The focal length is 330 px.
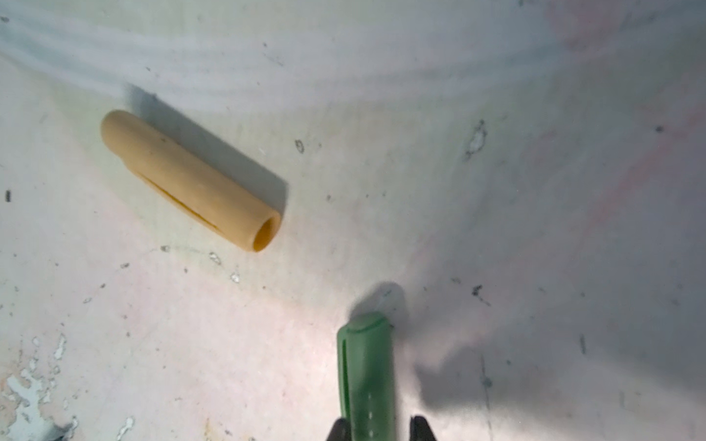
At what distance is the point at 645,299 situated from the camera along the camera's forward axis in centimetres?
7.2

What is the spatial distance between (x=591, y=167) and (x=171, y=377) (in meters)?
0.158

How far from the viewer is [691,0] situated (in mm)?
61

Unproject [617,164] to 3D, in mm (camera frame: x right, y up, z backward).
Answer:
(58, 11, -69)

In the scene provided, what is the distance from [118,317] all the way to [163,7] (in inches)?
4.23

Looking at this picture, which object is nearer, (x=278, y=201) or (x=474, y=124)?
(x=474, y=124)

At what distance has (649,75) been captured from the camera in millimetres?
65

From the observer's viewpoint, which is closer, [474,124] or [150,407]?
[474,124]

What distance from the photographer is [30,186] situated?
13.9 cm

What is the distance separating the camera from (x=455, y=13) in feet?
0.249

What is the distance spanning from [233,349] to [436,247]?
0.082m

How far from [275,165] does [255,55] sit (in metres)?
0.028

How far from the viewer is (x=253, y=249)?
9.5 centimetres

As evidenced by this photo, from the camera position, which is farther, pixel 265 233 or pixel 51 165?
pixel 51 165

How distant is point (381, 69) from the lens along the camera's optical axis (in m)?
0.084

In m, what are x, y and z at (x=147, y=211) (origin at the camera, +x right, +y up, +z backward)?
(-0.071, 0.002, -0.120)

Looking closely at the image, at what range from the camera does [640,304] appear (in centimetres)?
7.2
